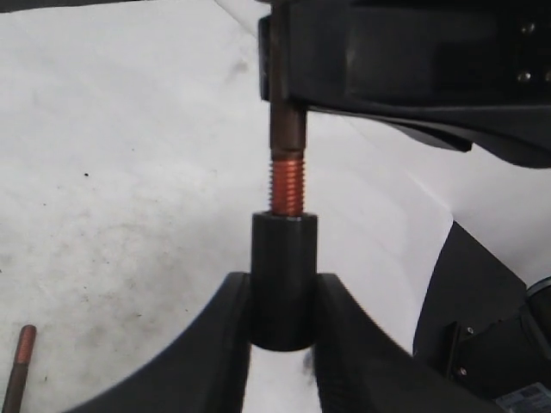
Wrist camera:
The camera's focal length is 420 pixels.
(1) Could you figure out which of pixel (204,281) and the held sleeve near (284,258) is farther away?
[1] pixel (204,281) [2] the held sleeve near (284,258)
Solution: 1
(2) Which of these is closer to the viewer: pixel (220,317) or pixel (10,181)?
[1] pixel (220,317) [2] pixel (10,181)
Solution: 1
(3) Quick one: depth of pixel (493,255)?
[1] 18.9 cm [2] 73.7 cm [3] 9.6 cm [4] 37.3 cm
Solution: 2
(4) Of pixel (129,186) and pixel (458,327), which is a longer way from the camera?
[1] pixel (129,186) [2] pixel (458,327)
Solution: 2
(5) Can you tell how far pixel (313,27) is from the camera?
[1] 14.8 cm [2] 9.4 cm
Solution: 2
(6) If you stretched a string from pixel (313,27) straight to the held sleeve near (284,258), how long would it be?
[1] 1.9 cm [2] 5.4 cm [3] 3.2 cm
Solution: 2
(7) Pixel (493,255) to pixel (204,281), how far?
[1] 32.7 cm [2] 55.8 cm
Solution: 2
